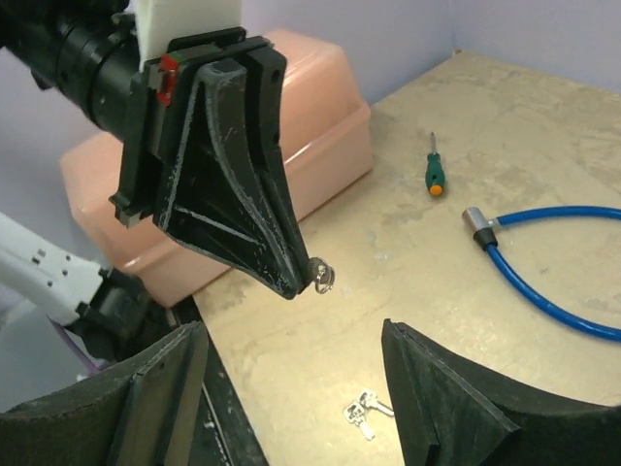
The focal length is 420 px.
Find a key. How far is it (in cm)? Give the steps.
Position in the image: (354, 412)
Edge pixels: (348, 406), (373, 432)
Apparent size = √((373 - 348)² + (432 - 406)²) = 36 px
True size ≈ 3.5 cm
Depth = focal length × true size / apparent size = 420 × 3.5 / 36 = 40.8 cm
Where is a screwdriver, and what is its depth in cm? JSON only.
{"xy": [434, 175], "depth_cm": 60.2}
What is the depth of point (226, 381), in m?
0.52
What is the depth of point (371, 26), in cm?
77.8
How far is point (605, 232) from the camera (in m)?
0.48
